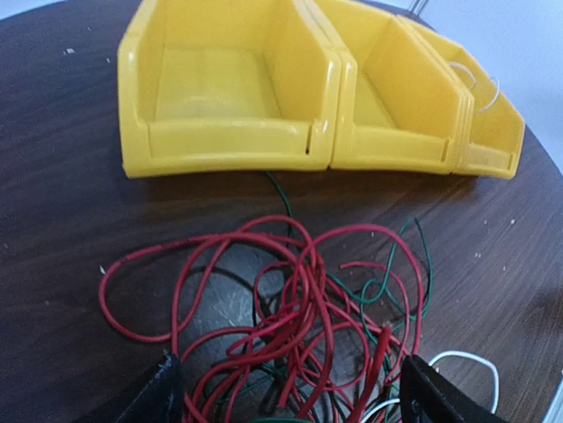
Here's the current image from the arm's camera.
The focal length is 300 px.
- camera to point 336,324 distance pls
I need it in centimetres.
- Roughly 16.0 centimetres.
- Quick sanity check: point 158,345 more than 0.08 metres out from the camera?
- yes
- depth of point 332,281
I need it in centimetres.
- Depth: 17.2 centimetres.
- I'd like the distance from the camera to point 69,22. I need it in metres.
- Somewhere near 0.231 metres.
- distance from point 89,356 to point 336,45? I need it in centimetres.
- Approximately 22.5 centimetres.
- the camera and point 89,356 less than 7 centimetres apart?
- no
